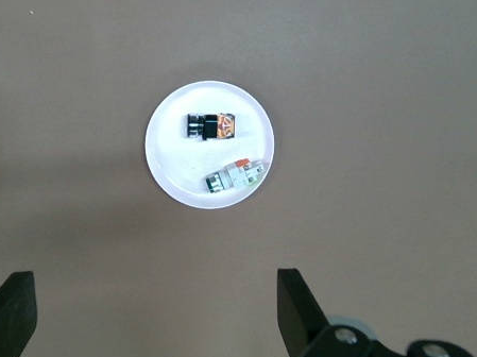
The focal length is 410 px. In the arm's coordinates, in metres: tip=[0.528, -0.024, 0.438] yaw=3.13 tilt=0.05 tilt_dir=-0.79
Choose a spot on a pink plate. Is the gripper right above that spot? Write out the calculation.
Pink plate: pixel (182, 157)
Going straight down, the gripper lands at: (183, 144)
Error right in the picture ≈ -0.003 m
Error up in the picture ≈ -0.019 m
Picture right, in the arm's axes = (cos(yaw), sin(yaw)) = (cos(3.13), sin(3.13)) = (-1.000, 0.012)
Picture up, in the arm's axes = (-sin(yaw), cos(yaw)) = (-0.012, -1.000)
Move = error right × picture right + error up × picture up = -0.003 × (-1.000, 0.012) + (-0.019) × (-0.012, -1.000) = (0.003, 0.019) m
Target = tip + move = (0.528, -0.024) + (0.003, 0.019) = (0.531, -0.005) m
Length of the move = √(0.003² + 0.019²) = 0.019 m
Lined up (within 0.02 m)? 0.019 < 0.02, so yes
